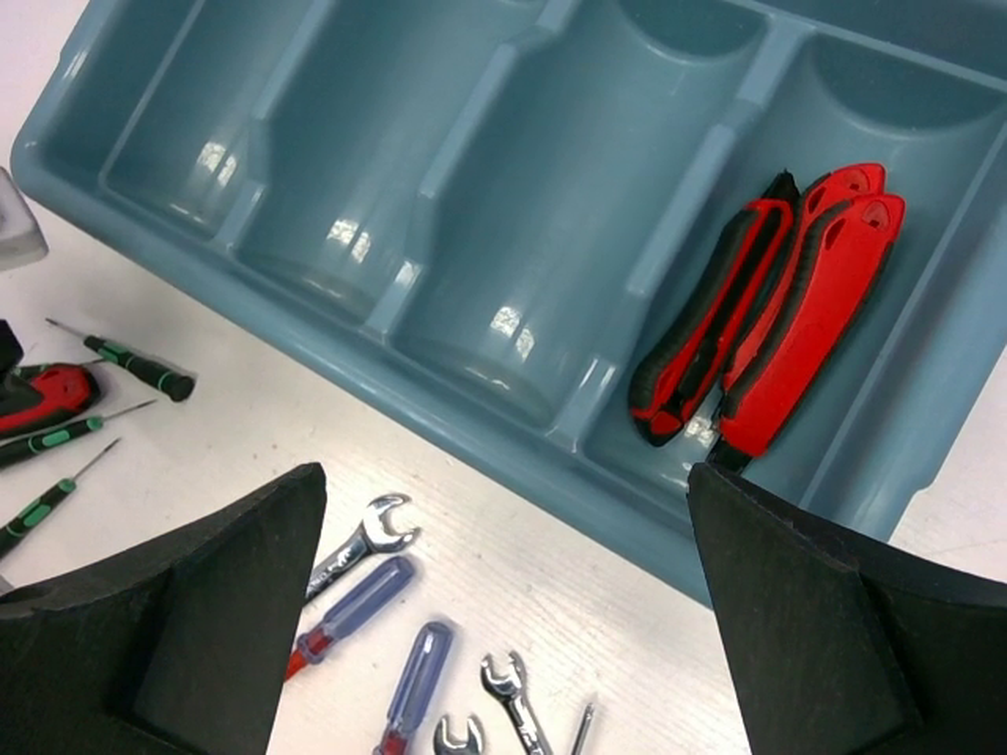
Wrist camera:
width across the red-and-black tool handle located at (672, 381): 3.2 centimetres
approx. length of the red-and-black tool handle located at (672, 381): 15.5 centimetres
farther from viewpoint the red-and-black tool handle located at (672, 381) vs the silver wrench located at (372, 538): the silver wrench
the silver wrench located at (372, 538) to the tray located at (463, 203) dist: 20.6 centimetres
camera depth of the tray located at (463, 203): 33.9 centimetres
